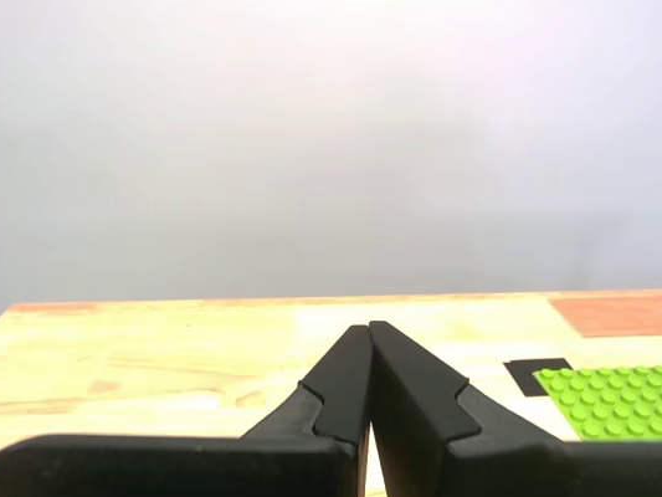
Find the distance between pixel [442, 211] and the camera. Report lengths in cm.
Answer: approx. 104.7 cm
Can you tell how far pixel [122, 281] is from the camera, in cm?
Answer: approx. 103.4 cm
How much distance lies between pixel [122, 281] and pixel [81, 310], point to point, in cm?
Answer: approx. 59.1 cm
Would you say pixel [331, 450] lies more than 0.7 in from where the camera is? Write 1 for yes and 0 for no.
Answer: 1
